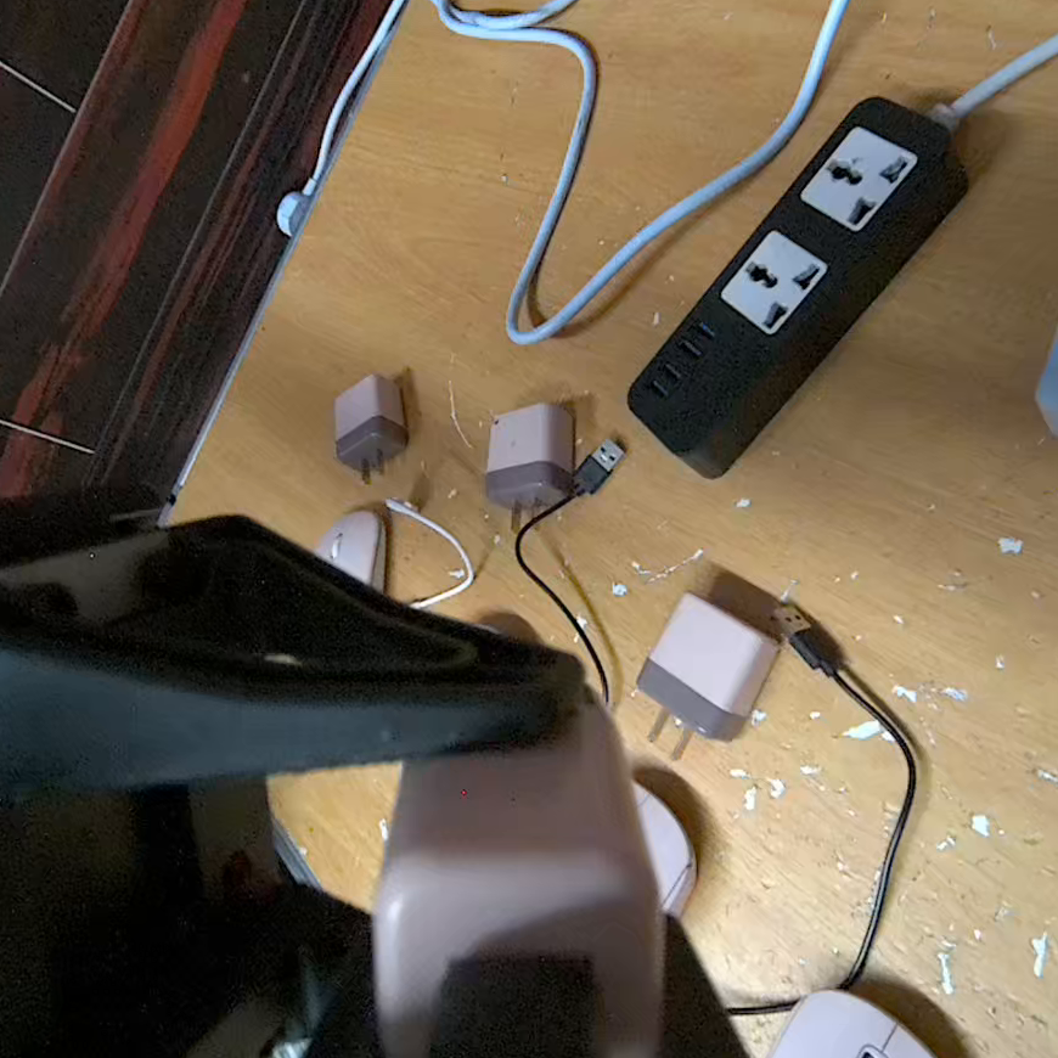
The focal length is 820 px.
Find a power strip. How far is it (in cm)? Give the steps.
Location: (881, 185)
Opposite edges: (749, 241), (851, 325)
Size in the image = √((851 - 749)² + (325 - 241)²) = 132 px
Physical size ≈ 5.5 cm
Depth = focal length · physical size / size in the image = 820 · 5.5 / 132 = 34.2 cm
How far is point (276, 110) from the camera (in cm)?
69.9
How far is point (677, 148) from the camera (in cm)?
43.6
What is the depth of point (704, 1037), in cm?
8.0
